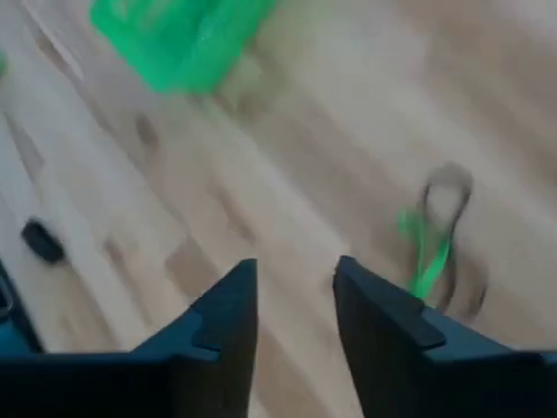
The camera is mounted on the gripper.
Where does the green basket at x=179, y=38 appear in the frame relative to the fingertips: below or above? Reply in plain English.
The green basket at x=179, y=38 appears above the fingertips in the frame.
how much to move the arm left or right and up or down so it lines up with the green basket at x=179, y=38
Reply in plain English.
Correction is 8.5 cm to the left and 7.9 cm up.
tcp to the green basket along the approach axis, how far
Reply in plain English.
Looks like 25.5 cm.
